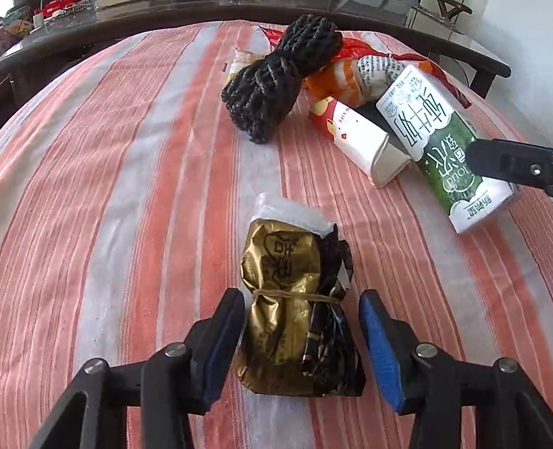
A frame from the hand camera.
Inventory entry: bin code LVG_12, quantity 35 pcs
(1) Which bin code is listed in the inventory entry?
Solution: LVG_12
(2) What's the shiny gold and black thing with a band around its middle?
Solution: It's a foil-like packet, folded up and tied with a band.
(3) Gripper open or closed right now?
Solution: Open
(4) Depth to the spot at <134, 351>, please.
Solution: About 108 mm from the camera.
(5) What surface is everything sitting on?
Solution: A surface covered with a pink and white striped cloth.
